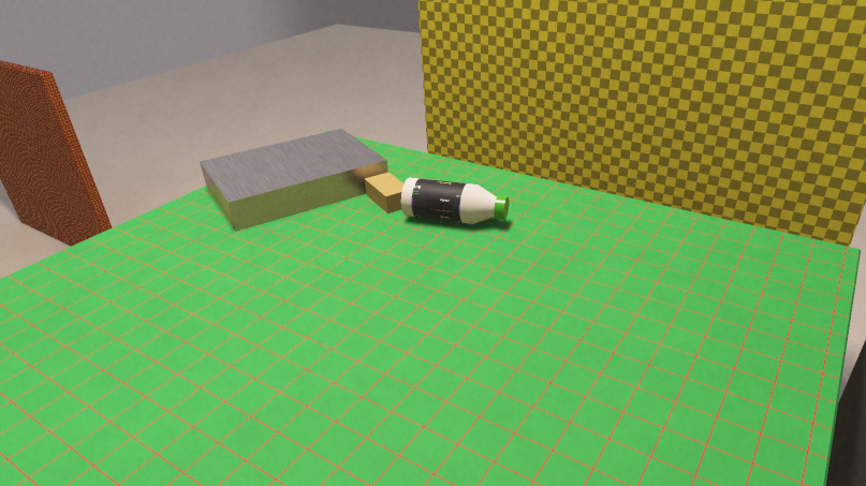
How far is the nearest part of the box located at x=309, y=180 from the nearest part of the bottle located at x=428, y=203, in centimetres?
7.8
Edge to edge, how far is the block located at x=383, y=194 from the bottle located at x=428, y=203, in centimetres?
0.5
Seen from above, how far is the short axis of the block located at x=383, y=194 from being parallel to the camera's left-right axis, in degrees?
28
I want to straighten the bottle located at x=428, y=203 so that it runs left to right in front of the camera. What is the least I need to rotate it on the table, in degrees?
19
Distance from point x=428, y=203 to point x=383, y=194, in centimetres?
7.9
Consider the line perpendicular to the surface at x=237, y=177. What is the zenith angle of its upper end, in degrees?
0
